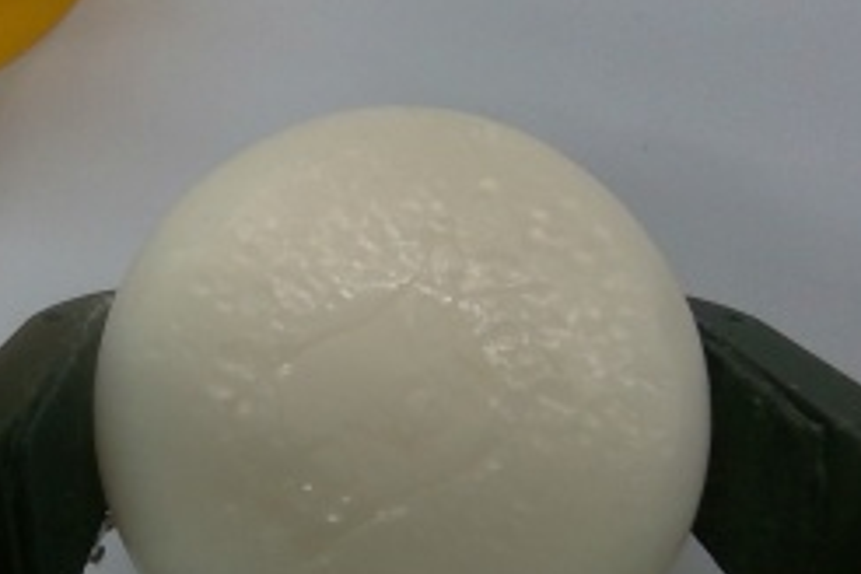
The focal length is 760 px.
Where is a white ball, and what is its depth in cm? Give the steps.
Pixel: (404, 372)
Edges: (99, 413), (705, 413)
Span in the image = 705 - 99 = 606 px
Physical span ~ 6.2 cm
Depth = focal length * physical span / span in the image = 760 * 6.2 / 606 = 7.8 cm
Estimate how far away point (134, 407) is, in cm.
7.7
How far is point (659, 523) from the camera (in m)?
0.074
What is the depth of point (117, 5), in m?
0.159
